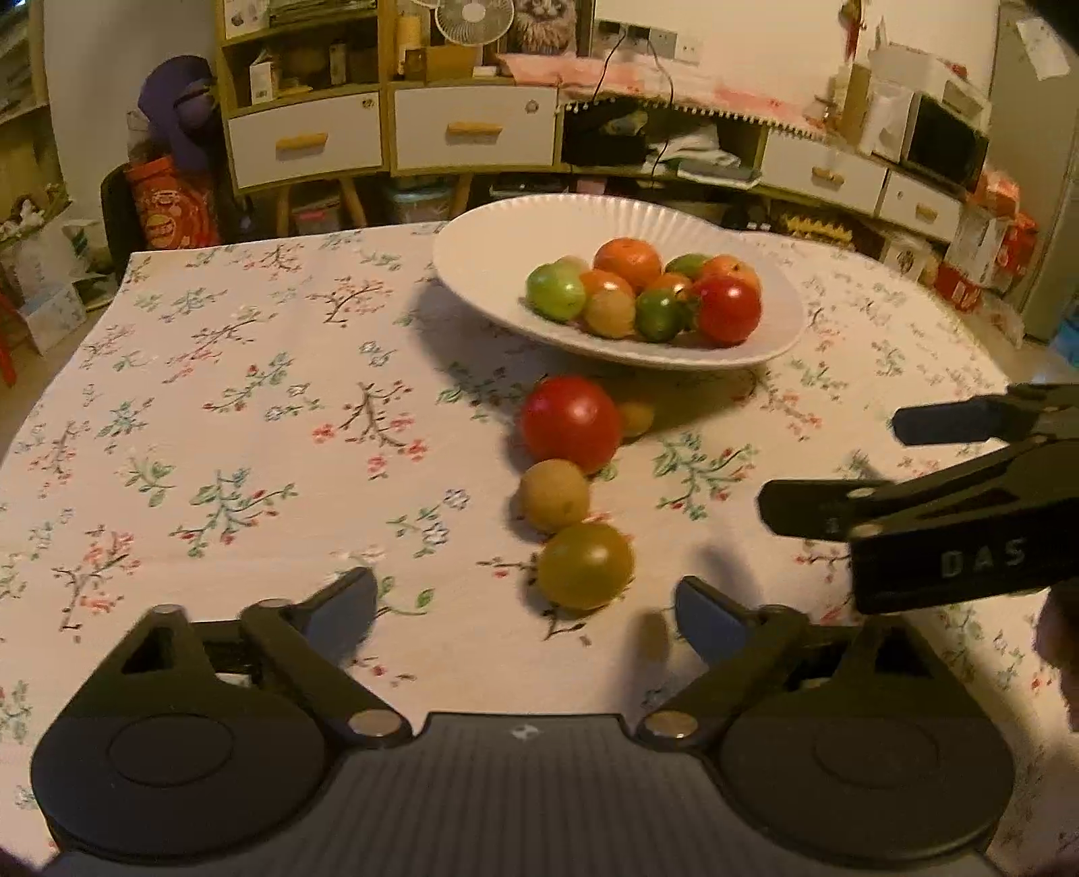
Question: If the red tomato seen at [729, 309] were moved halfway toward the tan round fruit seen at [553, 494], would it then be left of the tan round fruit seen at [553, 494] in the camera's view?
Answer: no

Question: Taking error as where the robot ended minus where it should be, in image x increasing rightward: if it should be at the red tomato seen at [729, 309] but ended at the tan round fruit seen at [553, 494], is the error negative or positive?
Answer: negative

